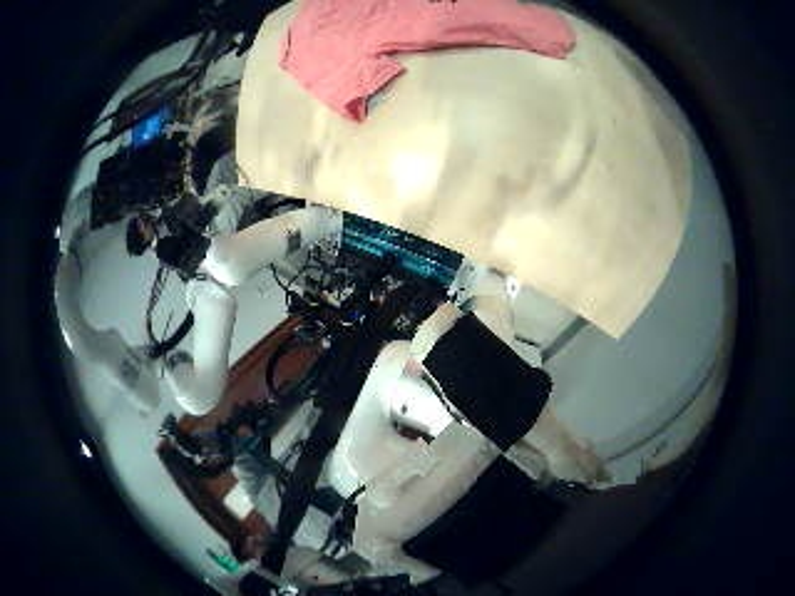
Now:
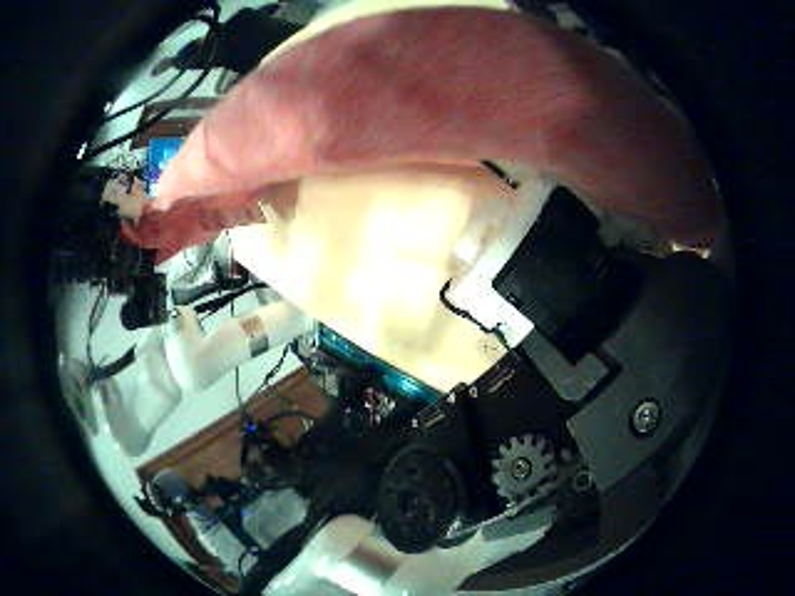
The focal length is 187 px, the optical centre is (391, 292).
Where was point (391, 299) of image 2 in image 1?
[416, 178]
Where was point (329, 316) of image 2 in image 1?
[358, 205]
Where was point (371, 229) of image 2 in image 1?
[401, 129]
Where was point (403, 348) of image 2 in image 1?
[425, 218]
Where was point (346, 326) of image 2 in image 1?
[375, 210]
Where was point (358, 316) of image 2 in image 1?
[387, 198]
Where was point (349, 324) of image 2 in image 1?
[378, 207]
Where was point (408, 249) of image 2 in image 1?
[430, 140]
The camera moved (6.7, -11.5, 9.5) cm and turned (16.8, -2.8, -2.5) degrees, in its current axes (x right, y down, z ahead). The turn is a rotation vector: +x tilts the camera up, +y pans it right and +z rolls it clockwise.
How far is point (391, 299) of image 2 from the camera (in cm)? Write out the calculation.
Match in image 1: (416, 178)
Lens distortion: too large to triangulate
Depth ≈ 24.7 cm
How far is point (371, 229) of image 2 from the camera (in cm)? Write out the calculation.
Match in image 1: (401, 129)
Lens distortion: too large to triangulate
Depth ≈ 23.1 cm
